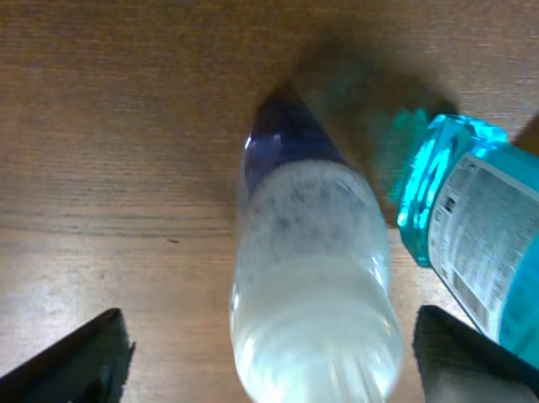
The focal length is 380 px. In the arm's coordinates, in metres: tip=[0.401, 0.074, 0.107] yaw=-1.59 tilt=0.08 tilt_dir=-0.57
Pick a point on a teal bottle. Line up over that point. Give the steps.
Teal bottle: at (530, 237)
Where the gripper would land: (272, 327)
Offset right in the picture ≈ 0.081 m
Offset up in the picture ≈ 0.012 m
Picture right, in the arm's axes = (cos(yaw), sin(yaw)) = (cos(-1.59), sin(-1.59)) = (-0.019, -1.000)
Picture up, in the arm's axes = (-sin(yaw), cos(yaw)) = (1.000, -0.019)
Move = offset right · picture right + offset up · picture up = 0.081 · (-0.019, -1.000) + 0.012 · (1.000, -0.019) = (0.010, -0.081) m
New position = tip + move = (0.401, 0.074) + (0.010, -0.081) = (0.411, -0.007) m
Length of the move = √(0.010² + (-0.081)²) = 0.082 m
Lined up before the move (within 0.02 m)? 0.082 ≥ 0.02, so no
